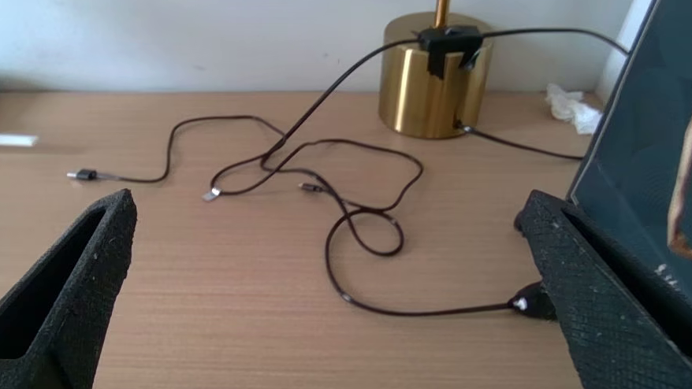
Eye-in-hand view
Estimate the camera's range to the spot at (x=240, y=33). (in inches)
23.9
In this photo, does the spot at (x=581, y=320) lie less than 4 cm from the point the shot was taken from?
No.
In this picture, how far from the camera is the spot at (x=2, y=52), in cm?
60.1
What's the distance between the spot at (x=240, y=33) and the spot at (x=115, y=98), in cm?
18.7
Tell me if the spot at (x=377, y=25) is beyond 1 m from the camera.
No.
